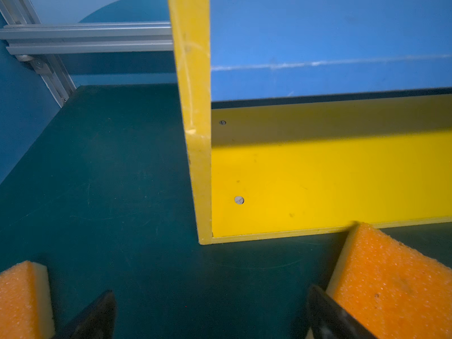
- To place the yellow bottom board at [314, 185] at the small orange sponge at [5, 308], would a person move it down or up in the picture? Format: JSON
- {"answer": "down"}
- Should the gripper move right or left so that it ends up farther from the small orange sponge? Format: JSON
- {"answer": "right"}
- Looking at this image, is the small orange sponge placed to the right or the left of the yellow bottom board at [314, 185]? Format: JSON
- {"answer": "left"}
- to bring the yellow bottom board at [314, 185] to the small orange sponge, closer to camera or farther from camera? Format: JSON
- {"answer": "closer"}
